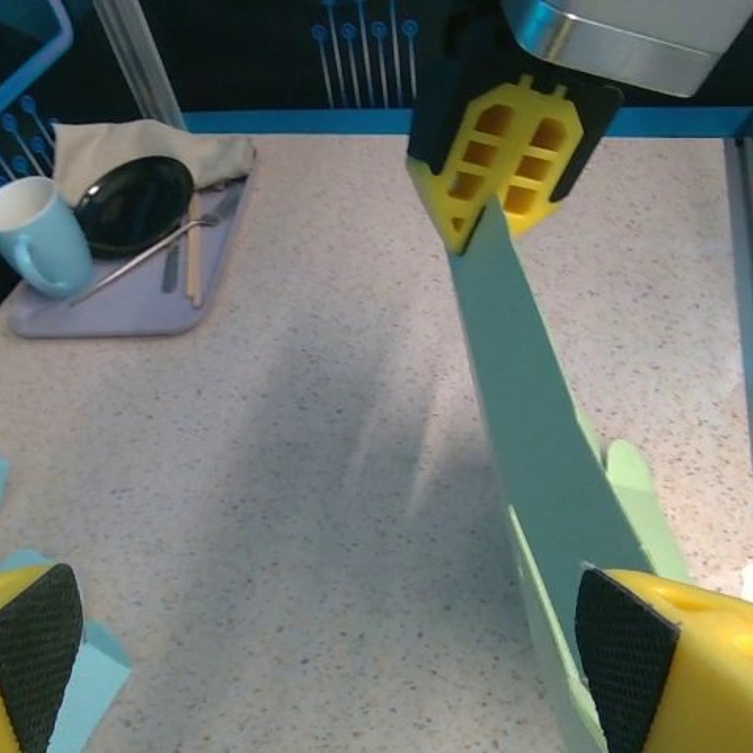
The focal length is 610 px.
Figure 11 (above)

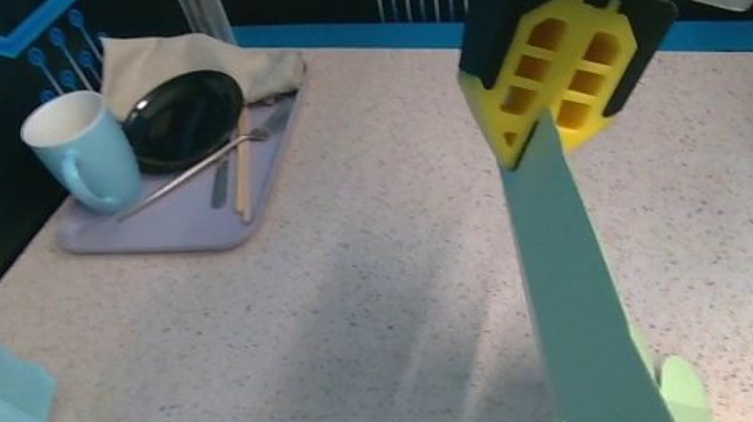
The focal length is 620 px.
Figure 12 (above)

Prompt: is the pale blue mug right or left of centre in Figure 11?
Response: left

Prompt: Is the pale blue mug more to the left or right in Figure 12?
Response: left

